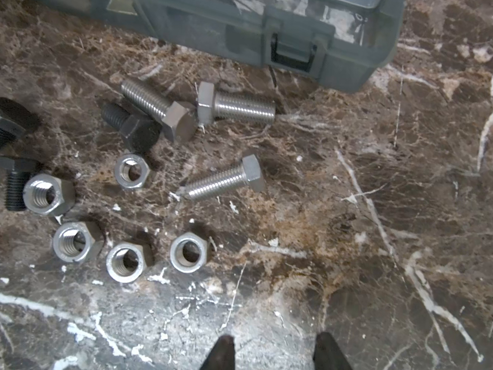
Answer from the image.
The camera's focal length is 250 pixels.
**Question:** Horizontally in the frame, is the hand to the right or left of the black screw at (20, 167)?
a: left b: right
**Answer:** b

**Question:** Based on this camera view, which vertical direction (up or down) moves the gripper away from the black screw at (20, 167)?
a: up b: down
**Answer:** b

**Question:** The black screw at (20, 167) is where the silver screw at (220, 104) has to end up. Which way does it move, left or right?
a: left b: right
**Answer:** a

**Question:** Which horizontal direction in the frame leads the grey organiser box at (257, 33) to the black screw at (20, 167)?
a: right b: left
**Answer:** b

